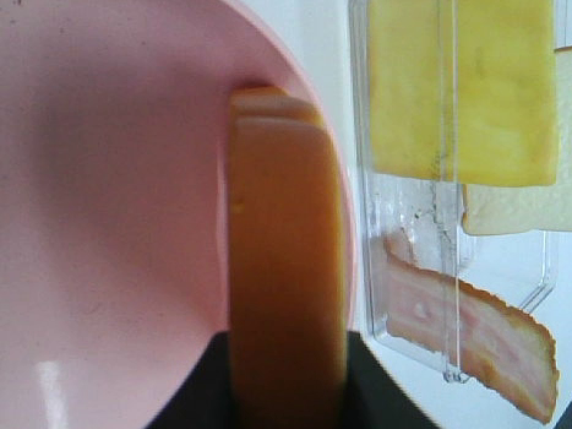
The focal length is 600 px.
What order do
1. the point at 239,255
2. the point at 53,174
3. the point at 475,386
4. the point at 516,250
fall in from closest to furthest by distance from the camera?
the point at 239,255
the point at 53,174
the point at 516,250
the point at 475,386

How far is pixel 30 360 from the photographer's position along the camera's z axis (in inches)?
6.77

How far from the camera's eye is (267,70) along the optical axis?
0.640 feet

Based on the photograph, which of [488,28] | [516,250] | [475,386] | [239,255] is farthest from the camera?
[475,386]

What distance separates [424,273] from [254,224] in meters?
0.20

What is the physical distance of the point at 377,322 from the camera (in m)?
0.32

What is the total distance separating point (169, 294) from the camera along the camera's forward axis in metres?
0.21

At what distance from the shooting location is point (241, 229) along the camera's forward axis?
0.305 ft

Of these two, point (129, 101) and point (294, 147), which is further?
point (129, 101)

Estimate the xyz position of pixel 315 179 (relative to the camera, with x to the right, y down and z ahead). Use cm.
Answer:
(0.5, -0.6, 9.6)

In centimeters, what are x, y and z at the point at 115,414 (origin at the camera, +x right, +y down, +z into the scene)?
(-5.5, 6.5, 19.7)

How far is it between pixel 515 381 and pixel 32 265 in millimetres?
193

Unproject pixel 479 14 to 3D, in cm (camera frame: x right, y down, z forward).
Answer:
(7.2, -7.5, 22.9)

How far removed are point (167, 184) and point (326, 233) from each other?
0.369 feet

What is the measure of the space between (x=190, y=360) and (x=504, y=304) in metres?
0.13

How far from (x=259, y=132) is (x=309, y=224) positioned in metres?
0.02

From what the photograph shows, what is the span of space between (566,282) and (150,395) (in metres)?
0.49

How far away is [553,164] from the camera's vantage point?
234 mm

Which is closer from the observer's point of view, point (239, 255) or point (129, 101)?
point (239, 255)

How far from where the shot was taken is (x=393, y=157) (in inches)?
10.90

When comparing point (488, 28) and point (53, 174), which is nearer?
point (53, 174)

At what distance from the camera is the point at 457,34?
0.24 m

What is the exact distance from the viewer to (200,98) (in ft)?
0.64
